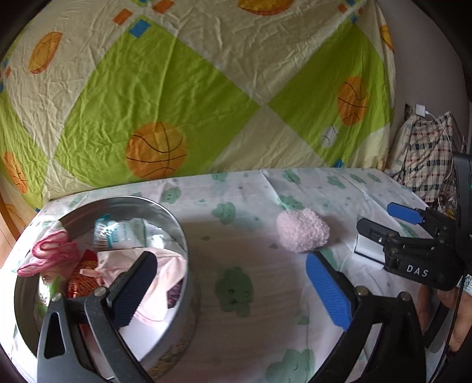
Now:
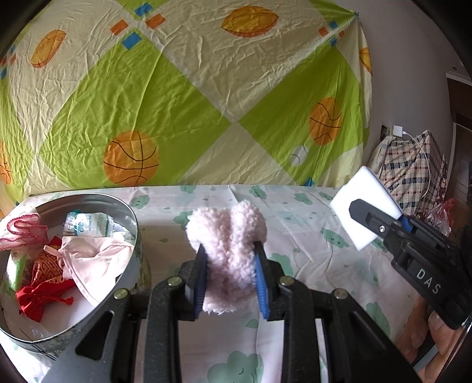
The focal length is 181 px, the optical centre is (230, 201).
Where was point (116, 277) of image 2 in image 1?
[169, 293]
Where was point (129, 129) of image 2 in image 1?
[151, 120]
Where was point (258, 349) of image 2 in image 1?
[310, 345]
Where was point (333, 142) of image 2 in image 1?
[361, 123]
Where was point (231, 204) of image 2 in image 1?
[268, 192]
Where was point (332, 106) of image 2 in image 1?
[358, 85]
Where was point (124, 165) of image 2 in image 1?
[150, 158]
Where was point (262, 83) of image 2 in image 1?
[289, 63]
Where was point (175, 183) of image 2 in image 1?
[205, 171]
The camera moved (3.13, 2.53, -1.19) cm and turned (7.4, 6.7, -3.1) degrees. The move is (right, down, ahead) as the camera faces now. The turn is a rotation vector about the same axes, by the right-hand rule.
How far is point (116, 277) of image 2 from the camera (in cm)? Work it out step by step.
In image 1: (169, 293)
Lens distortion: too large to triangulate
Depth ≈ 13.9 cm
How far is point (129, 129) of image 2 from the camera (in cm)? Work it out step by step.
In image 1: (151, 120)
Lens distortion: too large to triangulate
Depth ≈ 33.5 cm
